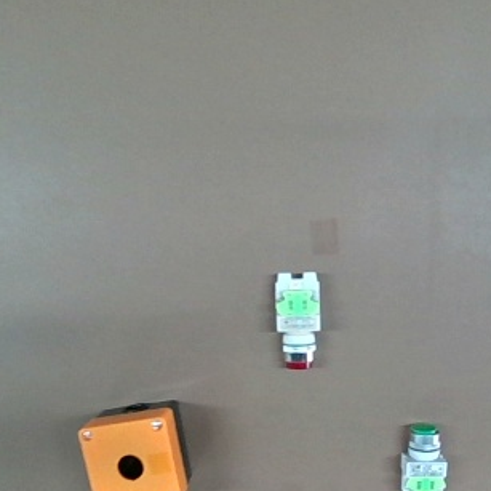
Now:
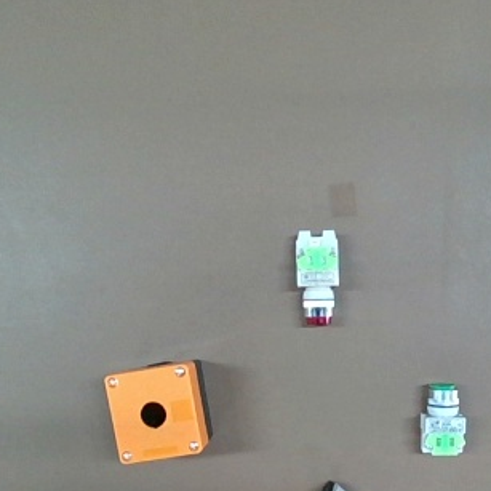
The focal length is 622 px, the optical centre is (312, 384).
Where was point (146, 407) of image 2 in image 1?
[123, 459]
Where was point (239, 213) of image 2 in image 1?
[215, 250]
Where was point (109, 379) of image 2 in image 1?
[83, 432]
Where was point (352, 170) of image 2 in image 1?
[334, 206]
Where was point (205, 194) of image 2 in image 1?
[179, 230]
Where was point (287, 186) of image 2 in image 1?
[265, 222]
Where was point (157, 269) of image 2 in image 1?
[130, 308]
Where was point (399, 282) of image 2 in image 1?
[381, 322]
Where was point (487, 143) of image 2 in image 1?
[475, 178]
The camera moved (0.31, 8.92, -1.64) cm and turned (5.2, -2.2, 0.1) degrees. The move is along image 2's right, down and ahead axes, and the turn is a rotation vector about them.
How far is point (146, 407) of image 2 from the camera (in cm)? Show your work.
Same point in image 1: (123, 459)
Lens distortion: small
With the camera's turn undone = (123, 459) rotated by (-5.2, 2.2, -0.1) degrees = (146, 516)
Disparity in y = 516 - 407 = 109 px
Pixels from centre = 516 - 384 = 132 px
Depth = (focal length * move down - pixels from centre * move ahead) / disparity = (622 * 8.92 - 132 * (-1.64)) / 109 = (5548.24 - (-216.48)) / 109 = 5764.72 / 109 = 52.9 cm
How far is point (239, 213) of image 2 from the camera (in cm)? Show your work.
Same point in image 1: (215, 250)
Lens distortion: small
With the camera's turn undone = (215, 250) rotated by (-5.2, 2.2, -0.1) degrees = (240, 309)
Disparity in y = 309 - 213 = 96 px
Pixels from centre = 309 - 384 = -75 px
Depth = (focal length * move down - pixels from centre * move ahead) / disparity = (622 * 8.92 - (-75) * (-1.64)) / 96 = (5548.24 - 123) / 96 = 5425.24 / 96 = 56.5 cm
